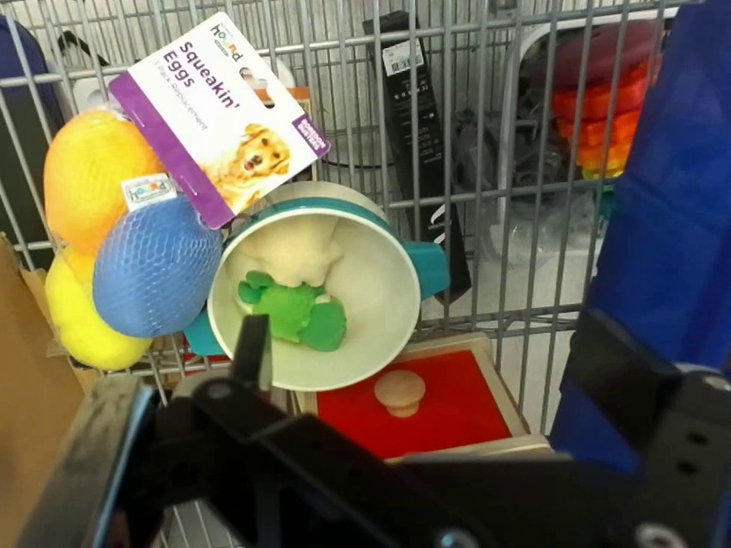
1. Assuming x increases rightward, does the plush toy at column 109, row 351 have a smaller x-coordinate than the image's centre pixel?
yes
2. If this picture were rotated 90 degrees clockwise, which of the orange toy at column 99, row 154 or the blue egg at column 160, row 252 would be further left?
the blue egg
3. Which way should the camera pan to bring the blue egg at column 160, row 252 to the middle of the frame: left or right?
left
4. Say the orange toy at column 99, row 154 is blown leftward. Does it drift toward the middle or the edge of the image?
the edge
